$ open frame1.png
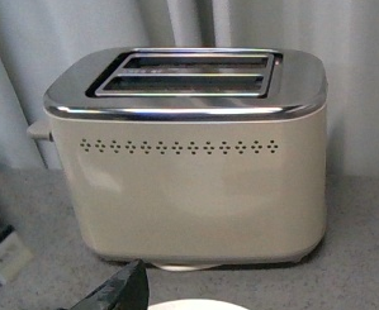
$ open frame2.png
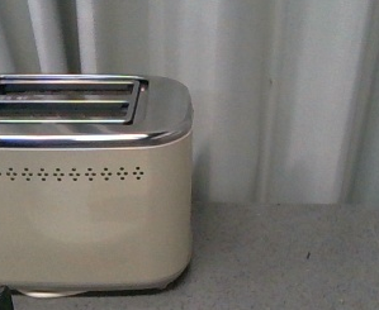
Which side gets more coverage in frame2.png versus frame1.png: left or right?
right
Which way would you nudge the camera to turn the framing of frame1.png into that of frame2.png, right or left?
right
